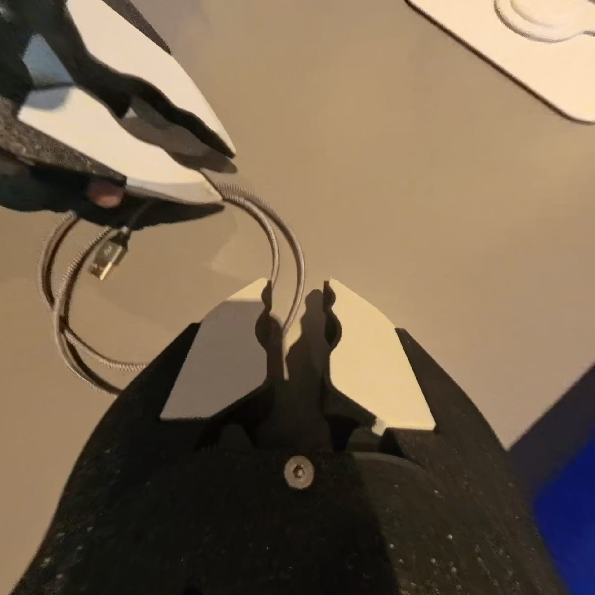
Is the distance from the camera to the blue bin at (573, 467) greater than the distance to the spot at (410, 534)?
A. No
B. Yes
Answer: B
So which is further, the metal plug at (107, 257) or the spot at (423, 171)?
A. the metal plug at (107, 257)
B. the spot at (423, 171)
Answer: B
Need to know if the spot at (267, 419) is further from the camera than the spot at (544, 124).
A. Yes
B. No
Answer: B
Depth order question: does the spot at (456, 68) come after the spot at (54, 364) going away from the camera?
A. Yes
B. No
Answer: A
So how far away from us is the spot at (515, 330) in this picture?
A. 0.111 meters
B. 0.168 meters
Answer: B
